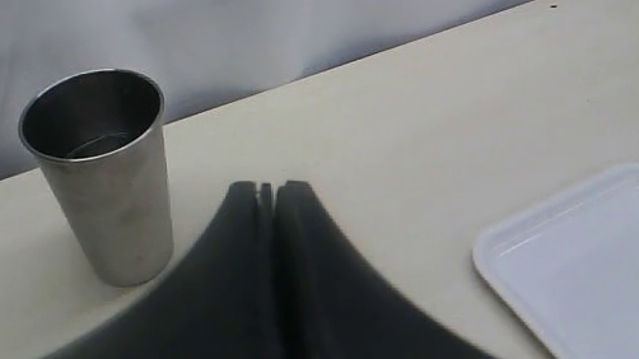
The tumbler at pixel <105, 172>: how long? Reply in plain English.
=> Looks like 15.1 cm.
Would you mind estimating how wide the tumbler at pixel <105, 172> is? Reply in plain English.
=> About 7.7 cm, judging by the image.
